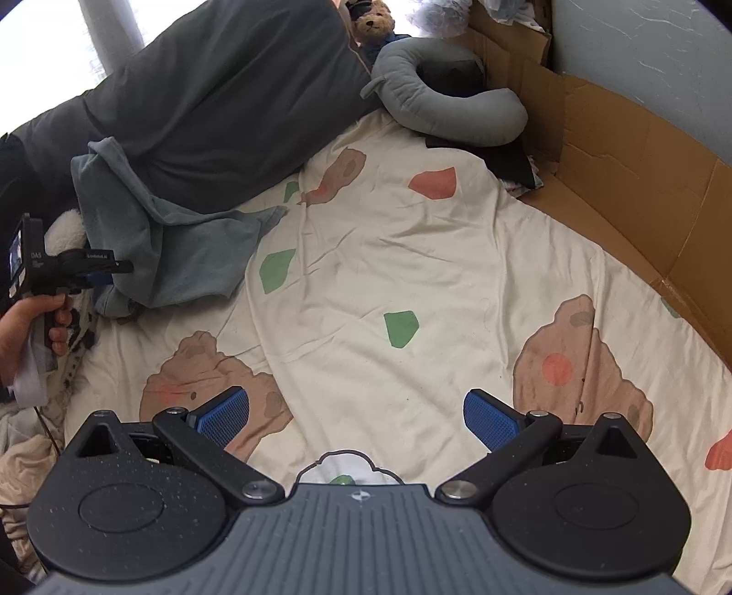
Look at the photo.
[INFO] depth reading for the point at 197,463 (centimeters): 6.1
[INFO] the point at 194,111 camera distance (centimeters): 47.2
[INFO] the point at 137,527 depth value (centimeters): 3.8
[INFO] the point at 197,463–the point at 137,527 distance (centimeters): 2.4
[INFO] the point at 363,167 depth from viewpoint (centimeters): 52.1
